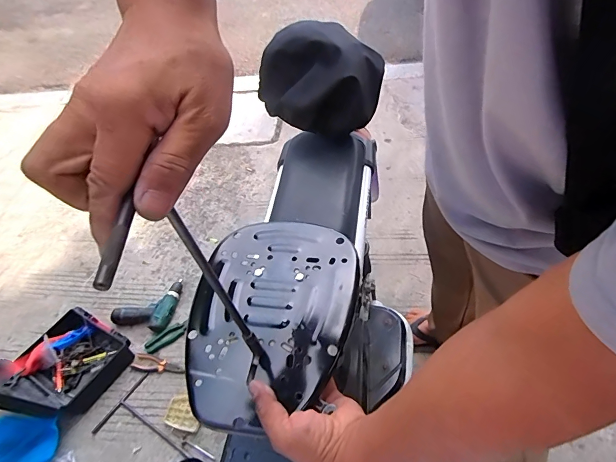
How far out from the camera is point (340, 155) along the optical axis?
79.3 cm

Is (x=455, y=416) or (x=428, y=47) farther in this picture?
(x=428, y=47)

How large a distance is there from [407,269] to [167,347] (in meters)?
0.84

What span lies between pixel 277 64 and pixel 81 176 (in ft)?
1.87

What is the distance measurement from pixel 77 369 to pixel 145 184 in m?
1.23

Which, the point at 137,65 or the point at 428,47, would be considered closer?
the point at 137,65

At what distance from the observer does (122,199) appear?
0.23 m

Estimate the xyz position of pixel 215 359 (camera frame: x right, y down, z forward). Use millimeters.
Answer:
(-112, 156, 475)

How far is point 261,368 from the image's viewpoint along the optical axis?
45.9cm

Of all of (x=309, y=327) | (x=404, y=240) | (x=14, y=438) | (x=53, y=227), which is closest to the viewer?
(x=309, y=327)

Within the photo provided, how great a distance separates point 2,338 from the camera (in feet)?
4.39

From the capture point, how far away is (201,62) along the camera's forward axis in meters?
0.24

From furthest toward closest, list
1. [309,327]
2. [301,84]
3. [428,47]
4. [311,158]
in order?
[311,158] → [301,84] → [309,327] → [428,47]

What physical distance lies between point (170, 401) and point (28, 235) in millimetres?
1088

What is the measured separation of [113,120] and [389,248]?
1.26 m

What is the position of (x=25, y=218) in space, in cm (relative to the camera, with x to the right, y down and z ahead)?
(-125.7, -5.9, 177.4)

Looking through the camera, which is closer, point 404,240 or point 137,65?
point 137,65

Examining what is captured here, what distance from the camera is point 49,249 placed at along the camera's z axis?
5.342 feet

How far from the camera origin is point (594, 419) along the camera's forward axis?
0.689ft

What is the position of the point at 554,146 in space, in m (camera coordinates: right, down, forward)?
(0.149, -0.051, 0.226)

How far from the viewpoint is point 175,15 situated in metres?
0.24

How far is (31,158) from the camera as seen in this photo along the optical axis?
0.23 m
